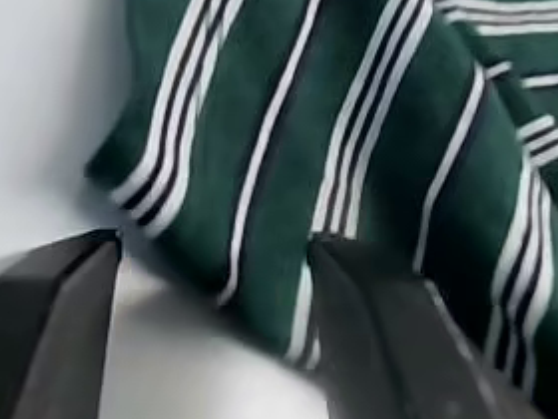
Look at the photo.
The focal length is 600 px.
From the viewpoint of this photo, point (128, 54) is 11.2cm away.
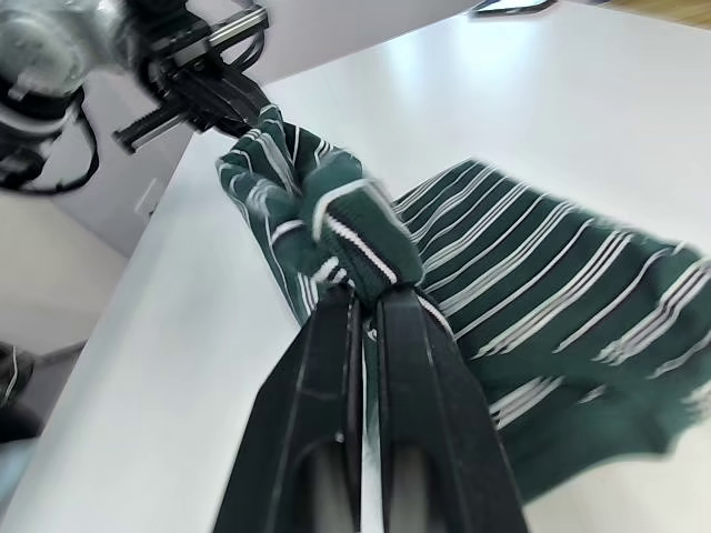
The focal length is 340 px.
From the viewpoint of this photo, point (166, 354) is 28.3cm away.
